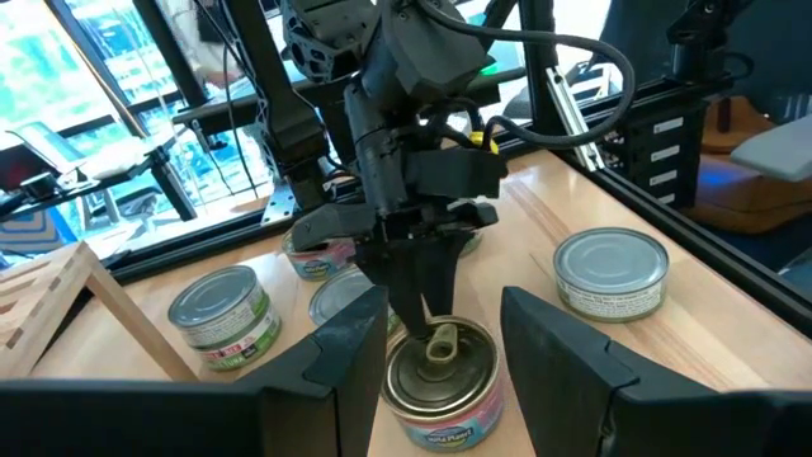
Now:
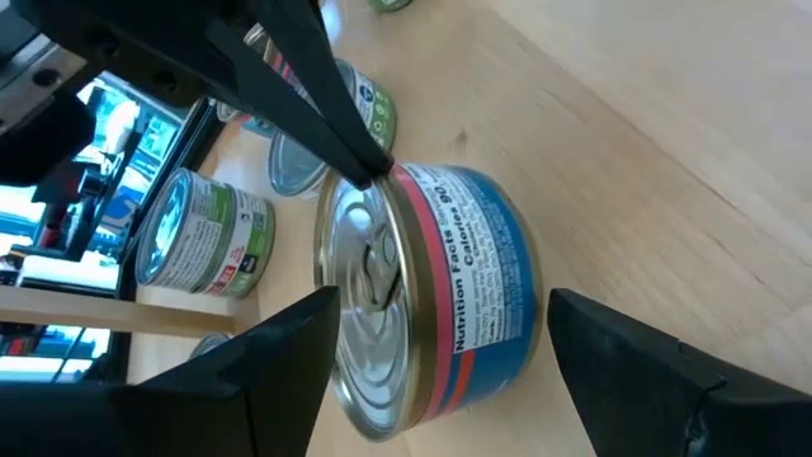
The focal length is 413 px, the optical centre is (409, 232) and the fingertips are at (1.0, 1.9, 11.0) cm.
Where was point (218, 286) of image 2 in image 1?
[219, 354]
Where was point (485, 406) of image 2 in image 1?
out of view
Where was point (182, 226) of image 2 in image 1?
[237, 304]
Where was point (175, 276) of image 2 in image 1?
[204, 332]
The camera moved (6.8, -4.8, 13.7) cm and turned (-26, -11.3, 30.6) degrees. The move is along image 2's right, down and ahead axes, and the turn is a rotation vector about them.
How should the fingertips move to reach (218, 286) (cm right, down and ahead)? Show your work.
In image 1: (219, 354)
Lens distortion: small
With the camera's turn undone = (219, 354) rotated by (26, 11.3, -30.6) degrees = (348, 219)
Parallax in x = 348 − 218 = 130 px
Pixels from centre = 348 − 409 = -61 px
Depth = (focal length × move right − pixels from centre × move ahead) / parallax = (413 × 6.8 − (-61) × 13.7) / 130 = (2808.4 − (-835.7)) / 130 = 3644.1 / 130 = 28.0 cm
Right of the camera = (x − centre x) × depth / focal length = (218 − 409) × 28.0 / 413 = -12.9 cm
Down from the camera = (y − centre y) × depth / focal length = (286 − 232) × 28.0 / 413 = 3.7 cm
Offset = (right, down, depth) − fingertips = (-12.9, 3.7, 28.0) − (1.0, 1.9, 11.0) = (-13.9, 1.8, 17.0) cm
Would closing now pinch that exact spot? no
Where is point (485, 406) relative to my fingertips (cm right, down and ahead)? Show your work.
In image 1: out of view, so can't triangulate
Depth ≈ 14.2 cm
Right of the camera = (x − centre x) × depth / focal length = (485 − 409) × 14.2 / 413 = 2.6 cm
Down from the camera = (y − centre y) × depth / focal length = (406 − 232) × 14.2 / 413 = 6.0 cm
Offset = (right, down, depth) − fingertips = (2.6, 6.0, 14.2) − (1.0, 1.9, 11.0) = (1.6, 4.1, 3.2) cm
Would closing now pinch that exact spot? no
